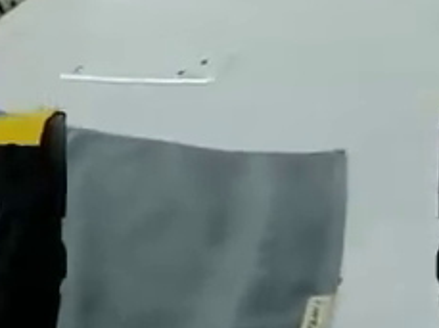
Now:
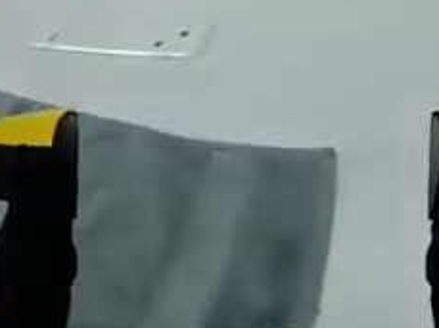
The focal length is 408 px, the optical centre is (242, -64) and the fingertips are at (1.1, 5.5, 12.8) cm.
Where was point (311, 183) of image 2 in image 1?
[327, 180]
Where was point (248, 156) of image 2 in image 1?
[270, 161]
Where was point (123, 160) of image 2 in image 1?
[159, 171]
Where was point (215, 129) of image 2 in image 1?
[240, 141]
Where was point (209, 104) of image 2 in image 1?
[233, 121]
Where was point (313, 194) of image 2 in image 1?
[329, 189]
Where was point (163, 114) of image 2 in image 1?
[191, 130]
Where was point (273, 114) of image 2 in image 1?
[289, 125]
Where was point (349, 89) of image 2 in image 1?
[354, 101]
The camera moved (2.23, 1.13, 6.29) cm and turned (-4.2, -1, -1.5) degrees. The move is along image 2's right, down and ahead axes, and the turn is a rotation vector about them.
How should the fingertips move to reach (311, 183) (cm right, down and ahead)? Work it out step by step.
In image 1: (327, 180)
Lens distortion: too large to triangulate
Depth: about 24.5 cm
Right of the camera: about 4.8 cm
Down from the camera: about 17.3 cm
From the fingertips = (right, down, depth) - fingertips = (4.8, 17.3, 24.5) - (1.1, 5.5, 12.8) = (3.7, 11.8, 11.7) cm
Between the fingers? no
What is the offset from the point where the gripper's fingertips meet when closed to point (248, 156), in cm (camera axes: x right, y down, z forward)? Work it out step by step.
In image 1: (270, 161)
Lens distortion: too large to triangulate
Depth: about 28.4 cm
Right of the camera: about 0.4 cm
Down from the camera: about 17.1 cm
From the fingertips = (right, down, depth) - fingertips = (0.4, 17.1, 28.4) - (1.1, 5.5, 12.8) = (-0.7, 11.6, 15.6) cm
Between the fingers? no
